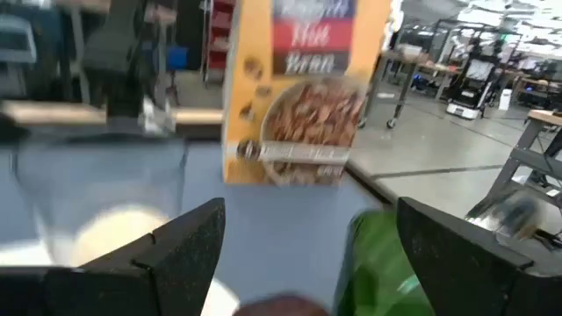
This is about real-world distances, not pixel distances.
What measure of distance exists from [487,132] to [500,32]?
170.9 centimetres

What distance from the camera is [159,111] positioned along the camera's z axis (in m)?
0.522

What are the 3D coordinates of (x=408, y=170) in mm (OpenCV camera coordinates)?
(1195, 103, 2651)

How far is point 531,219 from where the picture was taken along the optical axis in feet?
0.543

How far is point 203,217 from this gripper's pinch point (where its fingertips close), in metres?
0.042

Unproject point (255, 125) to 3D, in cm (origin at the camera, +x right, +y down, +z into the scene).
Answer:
(-3.7, -4.7, 39.6)

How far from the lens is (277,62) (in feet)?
1.196

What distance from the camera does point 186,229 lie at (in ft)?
0.248

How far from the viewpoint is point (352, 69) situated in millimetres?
394

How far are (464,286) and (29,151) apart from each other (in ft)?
1.722

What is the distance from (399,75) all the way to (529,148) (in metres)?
2.807

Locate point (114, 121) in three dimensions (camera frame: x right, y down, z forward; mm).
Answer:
(-278, -64, 468)

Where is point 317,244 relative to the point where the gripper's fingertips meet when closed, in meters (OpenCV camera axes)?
(0.032, 0.083, 0.229)

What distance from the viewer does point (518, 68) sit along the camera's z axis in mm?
4415

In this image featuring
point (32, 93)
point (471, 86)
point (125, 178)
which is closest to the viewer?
point (125, 178)

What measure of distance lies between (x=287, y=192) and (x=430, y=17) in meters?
5.211

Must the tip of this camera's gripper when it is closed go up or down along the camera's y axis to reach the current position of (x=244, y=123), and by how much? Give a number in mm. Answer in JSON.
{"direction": "up", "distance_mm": 69}

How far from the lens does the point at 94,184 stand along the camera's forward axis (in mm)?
360

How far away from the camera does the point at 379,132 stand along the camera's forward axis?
11.595ft

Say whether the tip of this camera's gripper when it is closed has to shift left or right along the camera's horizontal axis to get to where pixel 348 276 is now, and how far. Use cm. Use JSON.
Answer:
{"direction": "right", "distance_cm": 3.4}

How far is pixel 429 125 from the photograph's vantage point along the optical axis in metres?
4.203

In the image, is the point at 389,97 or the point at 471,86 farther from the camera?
the point at 471,86

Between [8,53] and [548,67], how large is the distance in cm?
639.0

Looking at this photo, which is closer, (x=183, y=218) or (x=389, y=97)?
(x=183, y=218)

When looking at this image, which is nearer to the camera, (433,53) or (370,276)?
(370,276)

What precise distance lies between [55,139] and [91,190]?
151 millimetres

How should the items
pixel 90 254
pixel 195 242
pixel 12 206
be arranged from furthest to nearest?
pixel 12 206 > pixel 90 254 > pixel 195 242
